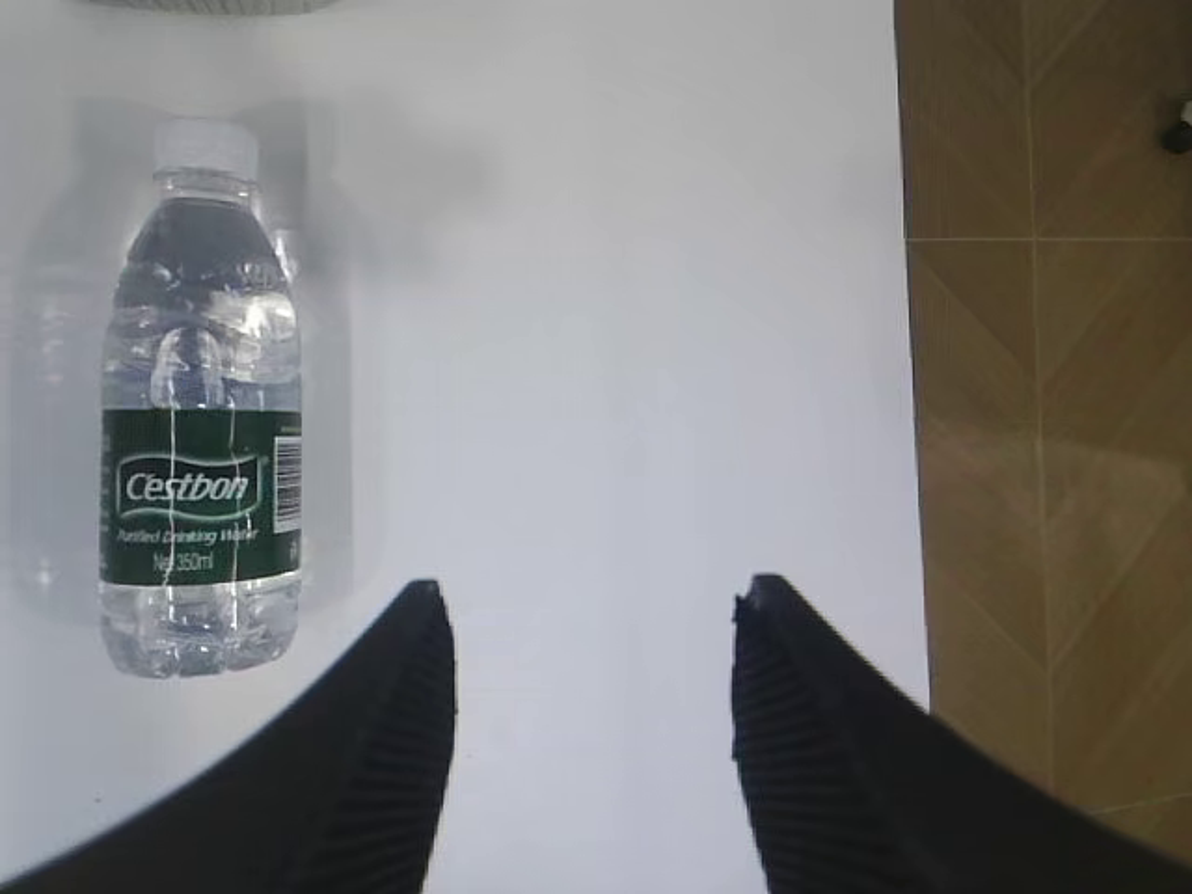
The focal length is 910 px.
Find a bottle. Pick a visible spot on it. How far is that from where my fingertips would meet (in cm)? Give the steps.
Where the fingertips would meet: at (592, 603), depth ≈ 12.1 cm
Bottle: at (200, 401), depth ≈ 28.2 cm
Forward = object depth - fingertip depth = 28.2 - 12.1 = 16.1 cm
Right of the fingertips ≈ -12.2 cm
Down from the fingertips ≈ -2.9 cm
Total distance = √(forward² + right² + down²) = √(16.1² + (-12.2)² + (-2.9)²) = 20.4 cm
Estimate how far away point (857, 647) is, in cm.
40.2
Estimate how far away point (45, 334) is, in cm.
32.4
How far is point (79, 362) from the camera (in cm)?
32.7
